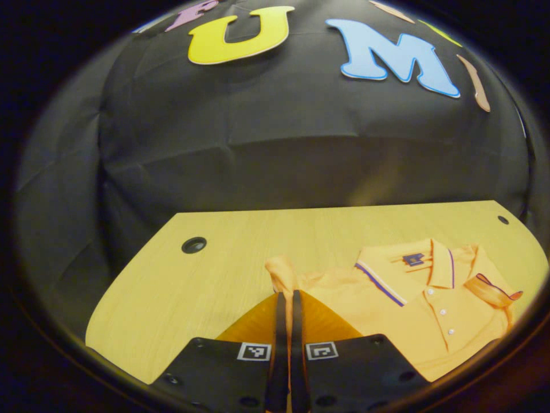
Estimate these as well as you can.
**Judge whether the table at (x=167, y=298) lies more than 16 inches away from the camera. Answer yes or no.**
no

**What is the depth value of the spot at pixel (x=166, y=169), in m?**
0.485 metres

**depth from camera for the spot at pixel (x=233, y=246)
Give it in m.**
0.331 metres

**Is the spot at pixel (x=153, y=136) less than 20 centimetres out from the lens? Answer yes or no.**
no

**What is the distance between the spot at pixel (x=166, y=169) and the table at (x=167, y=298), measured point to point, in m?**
0.432 metres

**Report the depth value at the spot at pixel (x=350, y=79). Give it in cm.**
30.2 centimetres

